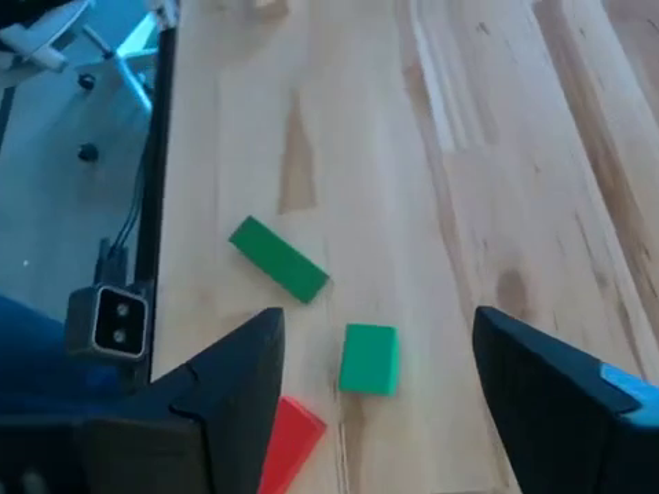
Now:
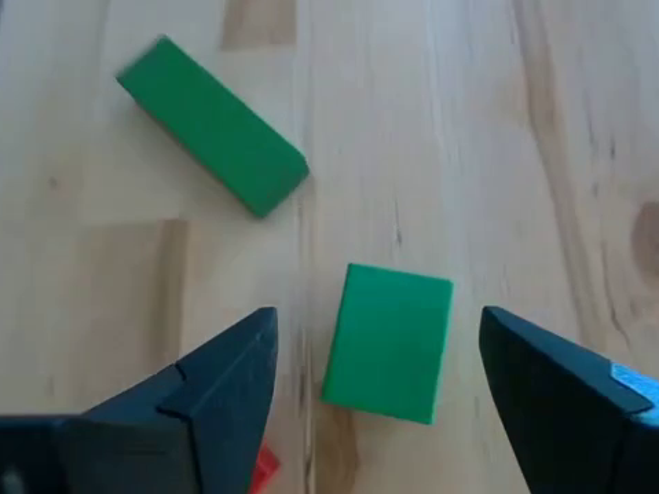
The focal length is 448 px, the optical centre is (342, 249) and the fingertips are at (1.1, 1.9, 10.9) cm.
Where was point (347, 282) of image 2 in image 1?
[347, 332]
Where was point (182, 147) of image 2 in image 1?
[264, 272]
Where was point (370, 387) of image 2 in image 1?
[360, 380]
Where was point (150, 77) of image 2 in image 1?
[245, 237]
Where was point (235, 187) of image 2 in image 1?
[292, 290]
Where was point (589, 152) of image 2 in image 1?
[473, 248]
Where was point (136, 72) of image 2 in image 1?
[237, 235]
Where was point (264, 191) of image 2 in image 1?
[306, 290]
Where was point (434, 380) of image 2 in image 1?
[388, 375]
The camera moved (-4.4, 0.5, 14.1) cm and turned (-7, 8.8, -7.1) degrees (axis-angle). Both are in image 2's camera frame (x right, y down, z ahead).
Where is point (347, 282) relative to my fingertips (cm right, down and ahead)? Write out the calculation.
Same point in image 1: (347, 332)
Lens distortion: small
Corrected for the turn = (347, 332) rotated by (7, -8.8, 7.1) degrees = (271, 273)
Shift in x = 271 - 347 = -76 px
Pixels from centre = 271 - 342 = -71 px
Depth = (focal length * move right - pixels from centre * move ahead) / shift = (448 * (-4.4) - (-71) * 14.1) / (-76) = (-1971.2 - (-1001.1)) / (-76) = -970.1 / (-76) = 12.8 cm
Right of the camera = (x - centre x) * depth / focal length = (347 - 342) * 12.8 / 448 = 0.1 cm
Down from the camera = (y - centre y) * depth / focal length = (282 - 249) * 12.8 / 448 = 0.9 cm
From the fingertips = (right, down, depth) - fingertips = (0.1, 0.9, 12.8) - (1.1, 1.9, 10.9) = (-1.0, -1.0, 1.9) cm
Between the fingers? no
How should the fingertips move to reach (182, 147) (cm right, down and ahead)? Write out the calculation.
Same point in image 1: (264, 272)
Lens distortion: small
Corrected for the turn = (264, 272) rotated by (7, -8.8, 7.1) degrees = (191, 202)
Shift in y = 202 - 147 = 55 px
Pixels from centre = 202 - 249 = -47 px
Depth = (focal length * move down - pixels from centre * move ahead) / shift = (448 * 0.5 - (-47) * 14.1) / 55 = (224 - (-662.7)) / 55 = 886.7 / 55 = 16.1 cm
Right of the camera = (x - centre x) * depth / focal length = (182 - 342) * 16.1 / 448 = -5.8 cm
Down from the camera = (y - centre y) * depth / focal length = (147 - 249) * 16.1 / 448 = -3.7 cm
From the fingertips = (right, down, depth) - fingertips = (-5.8, -3.7, 16.1) - (1.1, 1.9, 10.9) = (-6.9, -5.6, 5.2) cm
Between the fingers? no
